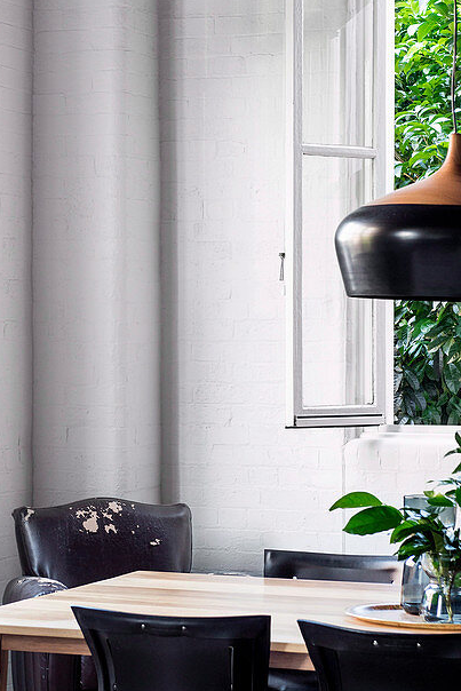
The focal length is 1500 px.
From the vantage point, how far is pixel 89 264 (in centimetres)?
594

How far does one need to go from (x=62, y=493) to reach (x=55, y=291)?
0.80 metres

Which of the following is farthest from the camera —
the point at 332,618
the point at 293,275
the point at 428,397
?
the point at 428,397

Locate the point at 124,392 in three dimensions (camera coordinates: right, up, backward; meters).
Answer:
(-0.42, -0.19, -5.95)

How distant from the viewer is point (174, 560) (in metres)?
5.56

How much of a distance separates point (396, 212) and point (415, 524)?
1.00m

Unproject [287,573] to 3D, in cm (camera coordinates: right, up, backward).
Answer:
(18, -72, -475)

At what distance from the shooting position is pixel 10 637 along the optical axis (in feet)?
12.4

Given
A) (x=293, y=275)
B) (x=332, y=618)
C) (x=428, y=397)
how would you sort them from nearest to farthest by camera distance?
(x=332, y=618) < (x=293, y=275) < (x=428, y=397)

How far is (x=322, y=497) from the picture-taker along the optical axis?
19.4ft

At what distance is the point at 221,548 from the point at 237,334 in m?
0.86

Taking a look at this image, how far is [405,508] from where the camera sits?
12.5ft

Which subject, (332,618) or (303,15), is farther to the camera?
(303,15)

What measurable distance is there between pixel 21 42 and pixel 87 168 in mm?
566

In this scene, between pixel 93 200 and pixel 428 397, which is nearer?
pixel 93 200

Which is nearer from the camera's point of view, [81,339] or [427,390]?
[81,339]

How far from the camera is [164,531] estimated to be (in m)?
5.59

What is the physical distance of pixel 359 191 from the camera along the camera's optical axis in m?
5.81

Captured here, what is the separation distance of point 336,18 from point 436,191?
9.56ft

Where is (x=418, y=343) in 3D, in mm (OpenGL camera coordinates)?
(944, 9, -7564)

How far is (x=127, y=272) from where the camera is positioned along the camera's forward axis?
5.97 metres

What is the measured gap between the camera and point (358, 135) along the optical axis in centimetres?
578

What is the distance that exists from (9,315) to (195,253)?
814mm
